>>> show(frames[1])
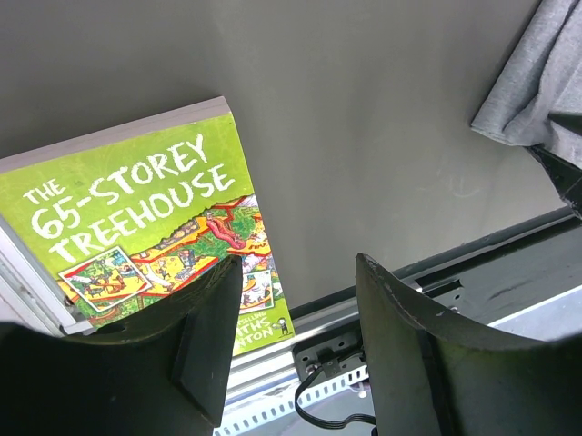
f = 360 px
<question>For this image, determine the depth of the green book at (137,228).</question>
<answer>20.9 centimeters</answer>
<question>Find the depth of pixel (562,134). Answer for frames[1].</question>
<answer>30.3 centimeters</answer>
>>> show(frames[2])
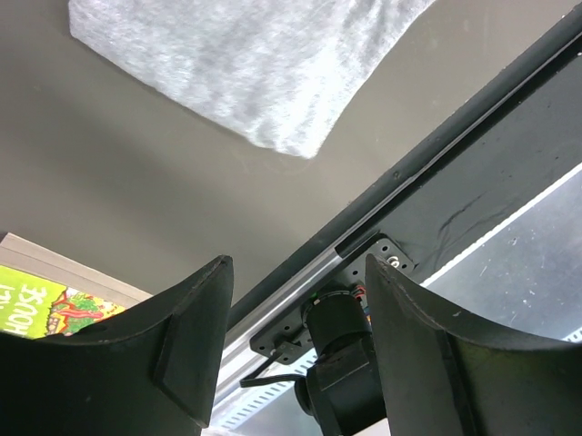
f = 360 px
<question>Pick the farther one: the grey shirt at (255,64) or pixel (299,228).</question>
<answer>Pixel (299,228)</answer>
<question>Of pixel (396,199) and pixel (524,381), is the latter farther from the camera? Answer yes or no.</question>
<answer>No</answer>
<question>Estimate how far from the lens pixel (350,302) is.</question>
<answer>37.1 centimeters</answer>
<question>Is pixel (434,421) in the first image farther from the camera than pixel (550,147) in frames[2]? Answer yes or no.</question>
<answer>No</answer>
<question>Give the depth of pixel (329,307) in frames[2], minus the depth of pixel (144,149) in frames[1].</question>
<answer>18.0 centimeters</answer>
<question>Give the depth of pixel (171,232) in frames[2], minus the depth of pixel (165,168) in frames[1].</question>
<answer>11.3 centimeters</answer>
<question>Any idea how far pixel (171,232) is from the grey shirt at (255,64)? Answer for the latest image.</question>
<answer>15.5 centimeters</answer>
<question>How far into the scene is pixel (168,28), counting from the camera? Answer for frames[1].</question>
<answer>18.2 centimeters</answer>
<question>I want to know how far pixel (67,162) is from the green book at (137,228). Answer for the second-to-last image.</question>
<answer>5.1 centimeters</answer>
